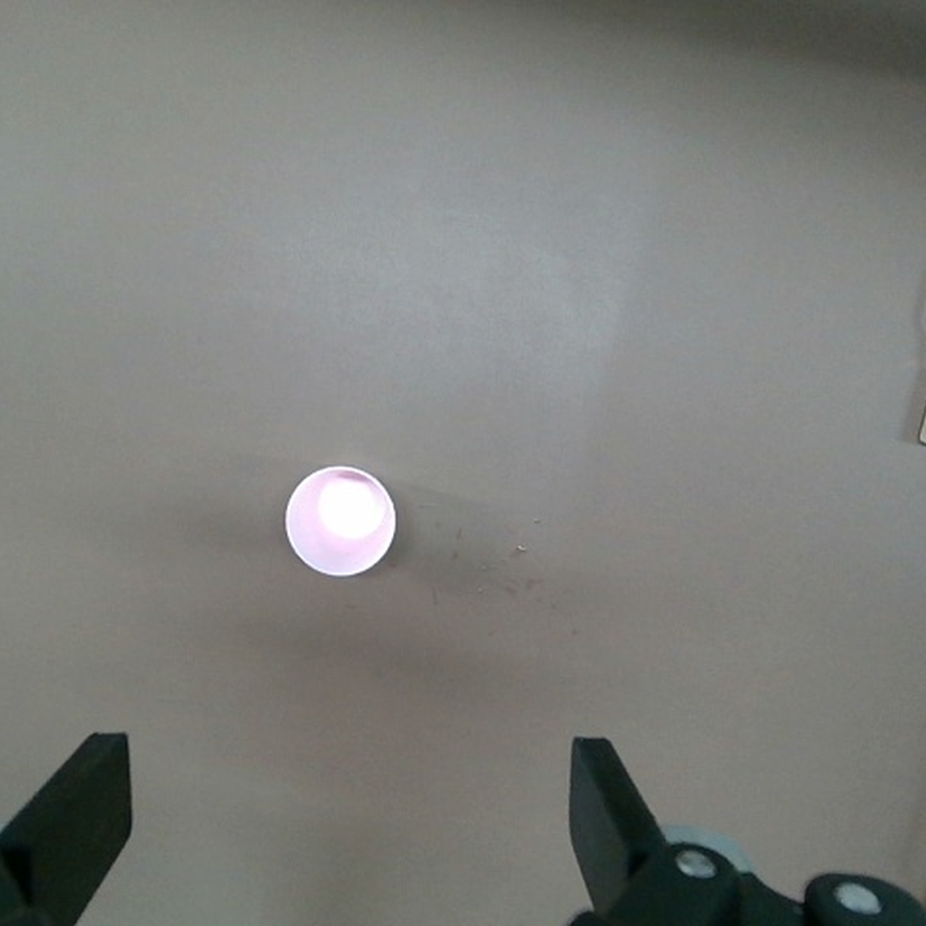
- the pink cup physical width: 3 inches
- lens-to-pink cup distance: 23 inches
